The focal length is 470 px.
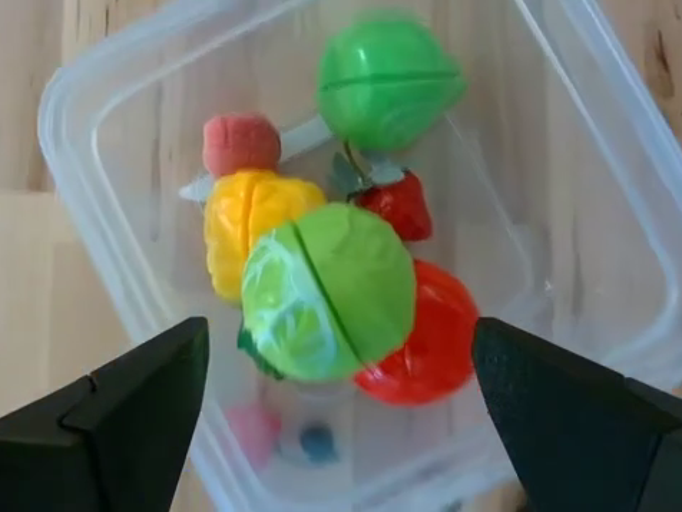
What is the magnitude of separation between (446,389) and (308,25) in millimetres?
167

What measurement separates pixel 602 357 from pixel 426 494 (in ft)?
0.32

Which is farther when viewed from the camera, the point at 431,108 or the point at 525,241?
the point at 525,241

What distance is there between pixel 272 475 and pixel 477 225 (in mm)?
140

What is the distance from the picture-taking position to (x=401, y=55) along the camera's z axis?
0.16m

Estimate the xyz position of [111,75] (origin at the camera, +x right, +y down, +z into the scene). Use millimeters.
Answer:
(-105, -82, 204)

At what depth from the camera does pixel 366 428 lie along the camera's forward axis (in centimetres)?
20.0

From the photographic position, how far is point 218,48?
0.21m

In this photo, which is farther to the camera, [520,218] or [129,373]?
[520,218]

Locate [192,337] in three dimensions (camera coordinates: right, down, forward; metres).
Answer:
(-0.030, 0.016, 0.091)

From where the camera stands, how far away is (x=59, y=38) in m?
0.20

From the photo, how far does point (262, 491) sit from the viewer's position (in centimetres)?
19.6

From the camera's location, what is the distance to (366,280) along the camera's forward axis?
0.400 ft

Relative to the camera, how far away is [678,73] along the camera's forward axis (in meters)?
0.22

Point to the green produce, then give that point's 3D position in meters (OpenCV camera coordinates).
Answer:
[327, 291], at (-0.004, 0.009, 0.118)

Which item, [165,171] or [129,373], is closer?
[129,373]

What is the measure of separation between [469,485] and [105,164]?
213 mm

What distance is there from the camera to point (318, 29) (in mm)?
211
